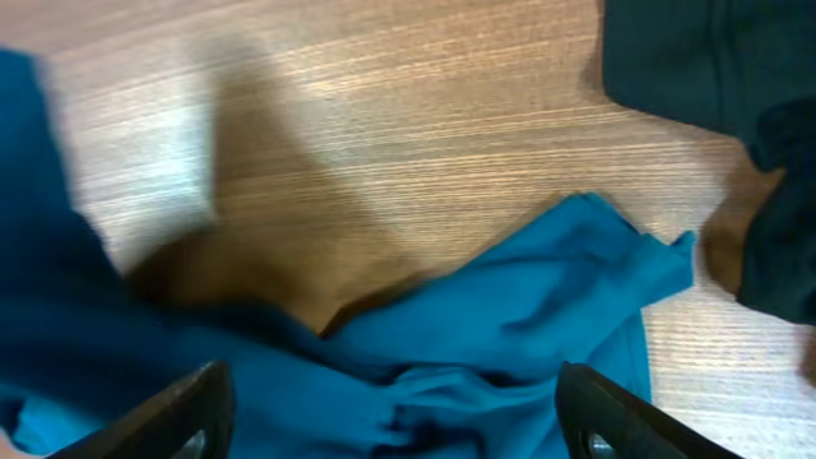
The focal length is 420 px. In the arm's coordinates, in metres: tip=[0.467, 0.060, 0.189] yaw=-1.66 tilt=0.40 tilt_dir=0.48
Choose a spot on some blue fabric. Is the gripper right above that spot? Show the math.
Blue fabric: pixel (426, 384)
Where the gripper would land: (469, 252)
Offset right in the picture: about -0.025 m
Offset up in the picture: about -0.090 m
Picture right, in the arm's axes = (cos(yaw), sin(yaw)) = (cos(-1.66), sin(-1.66)) = (-0.089, -0.996)
Picture up, in the arm's axes = (-sin(yaw), cos(yaw)) = (0.996, -0.089)
Move = offset right * picture right + offset up * picture up = -0.025 * (-0.089, -0.996) + (-0.090) * (0.996, -0.089) = (-0.087, 0.033) m
Target = tip + move = (0.467, 0.060) + (-0.087, 0.033) = (0.380, 0.093) m
Length of the move = sqrt((-0.087)^2 + 0.033^2) = 0.093 m
Lined up (within 0.02 m)? 0.093 >= 0.02, so no
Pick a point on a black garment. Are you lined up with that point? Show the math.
Black garment: pixel (709, 59)
Where the gripper would land: (469, 252)
Offset right in the picture: about 0.129 m
Offset up in the picture: about 0.114 m
Picture right, in the arm's axes = (cos(yaw), sin(yaw)) = (cos(-1.66), sin(-1.66)) = (-0.089, -0.996)
Picture up, in the arm's axes = (-sin(yaw), cos(yaw)) = (0.996, -0.089)
Move = offset right * picture right + offset up * picture up = 0.129 * (-0.089, -0.996) + 0.114 * (0.996, -0.089) = (0.102, -0.139) m
Target = tip + move = (0.467, 0.060) + (0.102, -0.139) = (0.569, -0.079) m
Length of the move = sqrt(0.102^2 + (-0.139)^2) = 0.172 m
Lined up (within 0.02 m)? 0.172 >= 0.02, so no
